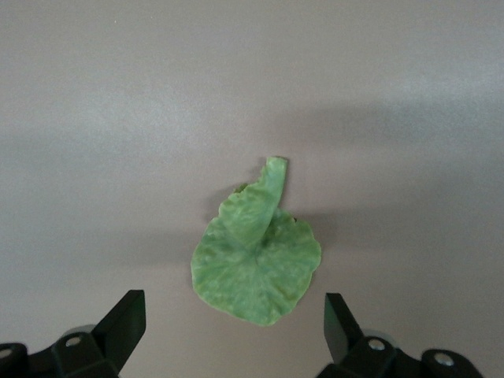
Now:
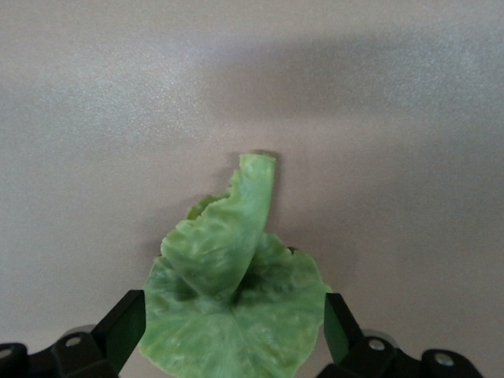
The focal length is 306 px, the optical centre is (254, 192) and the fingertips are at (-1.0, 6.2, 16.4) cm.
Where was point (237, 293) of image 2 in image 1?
[260, 248]
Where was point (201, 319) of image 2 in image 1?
[235, 266]
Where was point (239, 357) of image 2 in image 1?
[259, 293]
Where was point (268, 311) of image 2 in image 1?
[279, 263]
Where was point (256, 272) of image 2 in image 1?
[272, 233]
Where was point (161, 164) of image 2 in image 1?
[217, 163]
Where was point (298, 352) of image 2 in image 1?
[297, 290]
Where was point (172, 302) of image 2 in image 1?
[217, 252]
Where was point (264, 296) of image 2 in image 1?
[276, 251]
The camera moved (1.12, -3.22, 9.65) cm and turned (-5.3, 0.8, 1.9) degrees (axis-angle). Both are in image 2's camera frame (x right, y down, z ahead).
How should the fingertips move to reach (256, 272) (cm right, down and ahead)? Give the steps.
Match in image 1: (272, 233)
Lens distortion: small
Corrected for the turn = (272, 233) rotated by (5.3, -0.8, -1.9) degrees = (268, 204)
Parallax in y = 204 - 272 = -68 px
Pixels from centre = 204 - 192 = 12 px
Depth = (focal length * move down - pixels from centre * move ahead) / parallax = (306 * (-3.22) - 12 * 9.65) / (-68) = (-985.32 - 115.8) / (-68) = -1101.12 / (-68) = 16.2 cm
Right of the camera = (x - centre x) * depth / focal length = (256 - 254) * 16.2 / 306 = 0.1 cm
Down from the camera = (y - centre y) * depth / focal length = (272 - 192) * 16.2 / 306 = 4.2 cm
Offset = (right, down, depth) - fingertips = (0.1, 4.2, 16.2) - (-1.0, 6.2, 16.4) = (1.1, -2.0, -0.2) cm
If I closed now, would that point be between the fingertips? no
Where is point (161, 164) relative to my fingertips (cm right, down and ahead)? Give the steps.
Match in image 1: (217, 163)
Lens distortion: small
Corrected for the turn = (217, 163) rotated by (5.3, -0.8, -1.9) degrees = (211, 135)
Parallax in x = 211 - 161 = 50 px
Pixels from centre = 211 - 254 = -43 px
Depth = (focal length * move right - pixels from centre * move ahead) / parallax = (306 * 1.12 - (-43) * 9.65) / 50 = (342.72 - (-414.95)) / 50 = 757.67 / 50 = 15.2 cm
Right of the camera = (x - centre x) * depth / focal length = (161 - 254) * 15.2 / 306 = -4.6 cm
Down from the camera = (y - centre y) * depth / focal length = (164 - 192) * 15.2 / 306 = -1.4 cm
Offset = (right, down, depth) - fingertips = (-4.6, -1.4, 15.2) - (-1.0, 6.2, 16.4) = (-3.6, -7.6, -1.2) cm
If I closed now, would that point be between the fingertips? no
